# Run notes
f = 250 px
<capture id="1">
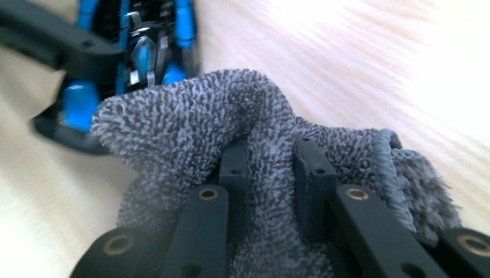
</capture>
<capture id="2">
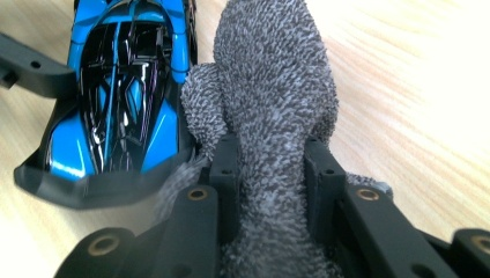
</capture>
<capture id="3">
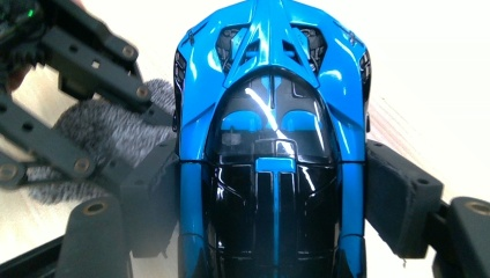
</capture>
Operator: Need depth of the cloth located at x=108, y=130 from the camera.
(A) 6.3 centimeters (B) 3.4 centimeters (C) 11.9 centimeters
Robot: (C) 11.9 centimeters
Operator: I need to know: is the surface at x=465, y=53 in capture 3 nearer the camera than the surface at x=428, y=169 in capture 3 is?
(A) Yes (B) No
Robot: (B) No
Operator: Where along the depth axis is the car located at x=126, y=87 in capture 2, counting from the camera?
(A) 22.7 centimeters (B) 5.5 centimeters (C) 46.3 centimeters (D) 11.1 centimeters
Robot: (D) 11.1 centimeters
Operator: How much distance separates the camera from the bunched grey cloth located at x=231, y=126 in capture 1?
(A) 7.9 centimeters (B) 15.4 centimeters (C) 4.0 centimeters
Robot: (A) 7.9 centimeters
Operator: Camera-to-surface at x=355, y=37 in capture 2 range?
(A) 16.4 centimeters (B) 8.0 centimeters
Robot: (A) 16.4 centimeters
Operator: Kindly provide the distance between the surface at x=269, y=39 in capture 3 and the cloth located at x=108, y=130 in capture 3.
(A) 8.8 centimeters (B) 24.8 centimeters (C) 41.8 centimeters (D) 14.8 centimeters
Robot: (A) 8.8 centimeters
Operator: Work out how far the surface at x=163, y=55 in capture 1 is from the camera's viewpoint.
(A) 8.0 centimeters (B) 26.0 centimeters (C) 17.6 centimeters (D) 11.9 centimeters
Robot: (D) 11.9 centimeters
